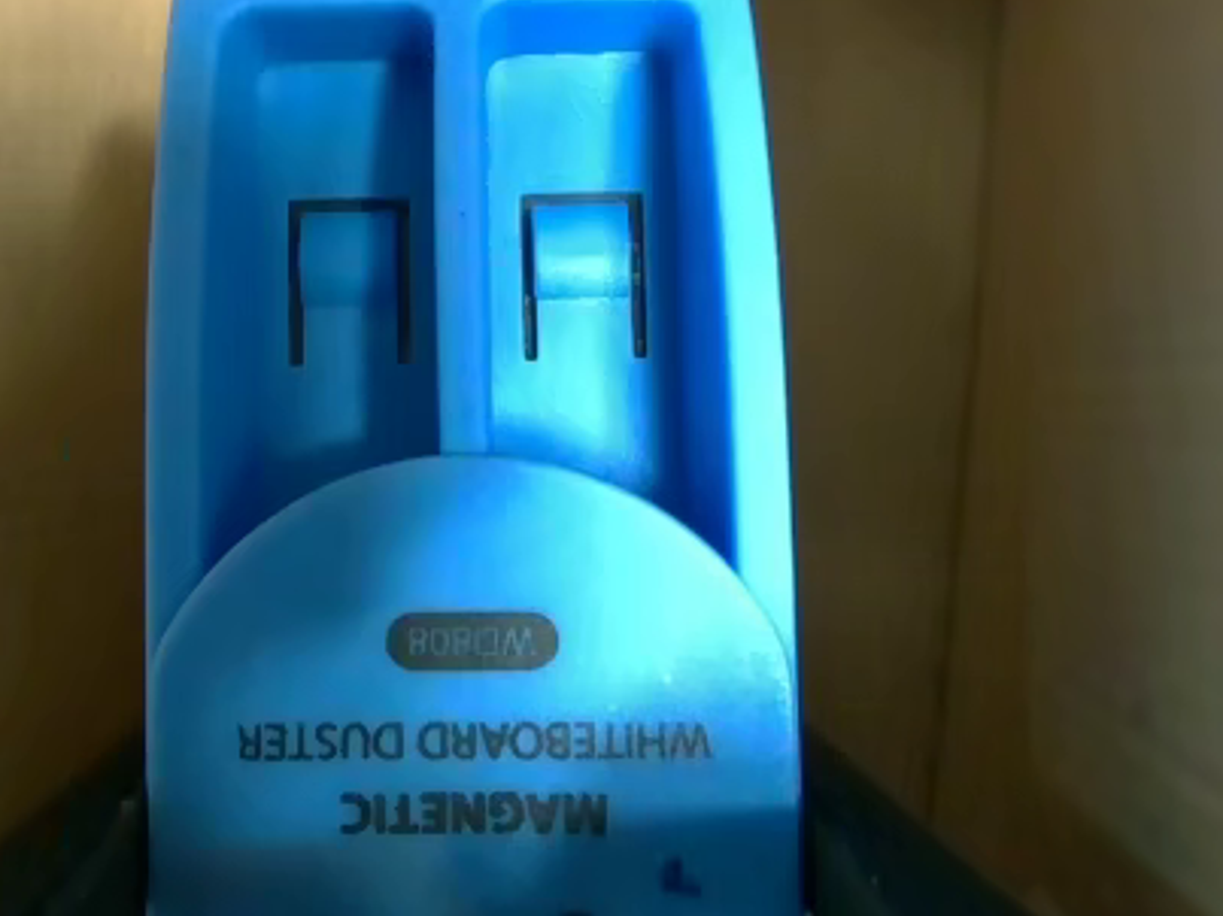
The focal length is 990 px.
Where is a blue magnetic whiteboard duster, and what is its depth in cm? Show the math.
Pixel: (474, 756)
Edge pixels: (149, 470), (783, 461)
Span in pixels = √((783 - 149)² + (470 - 461)²) = 634 px
Actual span ≈ 5.1 cm
Depth = focal length × actual span / span in pixels = 990 × 5.1 / 634 = 8.0 cm
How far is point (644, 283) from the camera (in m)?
0.087
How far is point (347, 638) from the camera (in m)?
0.074
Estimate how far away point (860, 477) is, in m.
0.150
